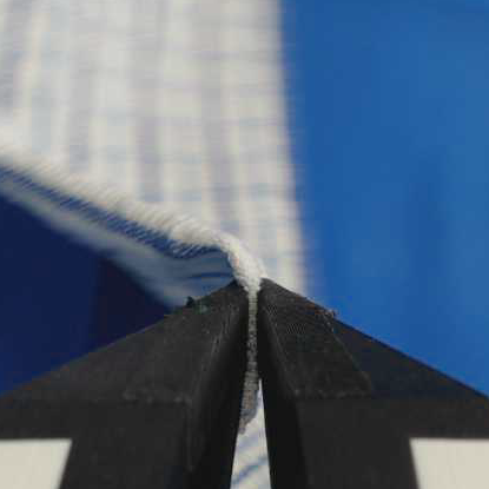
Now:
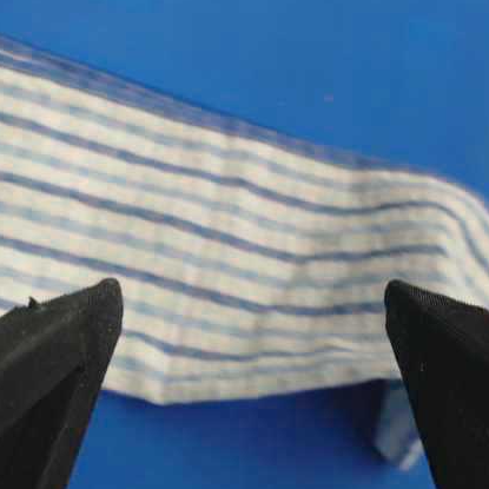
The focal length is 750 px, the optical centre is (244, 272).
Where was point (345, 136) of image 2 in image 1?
out of view
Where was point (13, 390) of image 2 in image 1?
on the gripper
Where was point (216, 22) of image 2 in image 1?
out of view
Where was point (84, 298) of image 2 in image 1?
on the gripper
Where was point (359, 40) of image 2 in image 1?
out of view
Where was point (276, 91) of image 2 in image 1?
out of view
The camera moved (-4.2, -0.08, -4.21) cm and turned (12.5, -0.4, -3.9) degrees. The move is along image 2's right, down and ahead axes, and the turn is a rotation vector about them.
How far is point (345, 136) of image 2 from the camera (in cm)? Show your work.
In image 1: out of view, so can't triangulate
Depth by eye ≈ 35.9 cm
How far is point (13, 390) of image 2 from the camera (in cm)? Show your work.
In image 1: it moves with the camera, so can't triangulate
Depth by eye ≈ 11.0 cm
